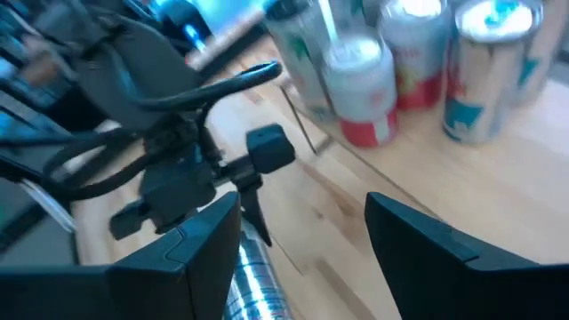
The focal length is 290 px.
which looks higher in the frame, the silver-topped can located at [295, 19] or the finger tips the silver-topped can located at [295, 19]
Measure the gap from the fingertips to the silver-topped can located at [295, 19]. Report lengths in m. about 0.213 metres
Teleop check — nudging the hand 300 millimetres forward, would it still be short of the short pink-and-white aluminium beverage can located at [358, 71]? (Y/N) N
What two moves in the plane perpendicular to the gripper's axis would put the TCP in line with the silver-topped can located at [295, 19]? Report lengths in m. right by 0.001 metres / up by 0.083 metres
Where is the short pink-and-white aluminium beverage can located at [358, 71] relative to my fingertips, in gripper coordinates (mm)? right by 54 millimetres / up by 39 millimetres / forward by 164 millimetres
